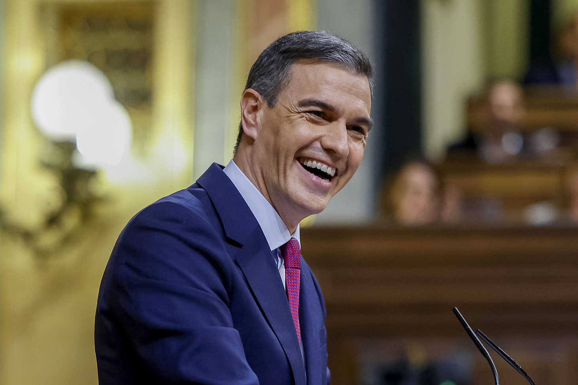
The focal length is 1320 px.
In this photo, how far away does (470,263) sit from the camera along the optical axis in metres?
6.08

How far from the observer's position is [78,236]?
8.03 meters

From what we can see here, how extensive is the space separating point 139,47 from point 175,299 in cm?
665

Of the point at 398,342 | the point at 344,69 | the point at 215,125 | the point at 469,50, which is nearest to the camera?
the point at 344,69

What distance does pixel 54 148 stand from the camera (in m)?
7.95

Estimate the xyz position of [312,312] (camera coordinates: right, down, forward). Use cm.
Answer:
(5, 23, 259)

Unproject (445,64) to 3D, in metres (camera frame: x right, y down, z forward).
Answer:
(1.78, -1.46, 15.05)

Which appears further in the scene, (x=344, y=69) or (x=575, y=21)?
(x=575, y=21)

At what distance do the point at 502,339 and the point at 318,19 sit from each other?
3.92m

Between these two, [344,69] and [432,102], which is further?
[432,102]

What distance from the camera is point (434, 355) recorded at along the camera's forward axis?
5723 mm

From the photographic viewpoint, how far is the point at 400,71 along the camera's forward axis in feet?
39.7

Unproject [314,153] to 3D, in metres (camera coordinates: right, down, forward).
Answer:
(0.05, -0.07, 2.44)

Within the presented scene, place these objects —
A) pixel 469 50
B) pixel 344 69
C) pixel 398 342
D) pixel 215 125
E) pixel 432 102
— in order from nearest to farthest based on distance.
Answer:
pixel 344 69, pixel 398 342, pixel 215 125, pixel 432 102, pixel 469 50

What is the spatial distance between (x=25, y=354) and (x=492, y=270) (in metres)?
3.35

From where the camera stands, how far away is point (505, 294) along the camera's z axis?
235 inches

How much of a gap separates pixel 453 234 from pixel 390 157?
556cm

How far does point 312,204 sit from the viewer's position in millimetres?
2430

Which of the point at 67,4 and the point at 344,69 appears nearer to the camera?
the point at 344,69

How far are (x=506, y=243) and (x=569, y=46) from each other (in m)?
8.72

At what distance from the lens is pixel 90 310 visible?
8.13 metres

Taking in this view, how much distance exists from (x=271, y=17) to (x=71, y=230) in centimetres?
194

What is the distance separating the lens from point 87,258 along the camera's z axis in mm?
8078
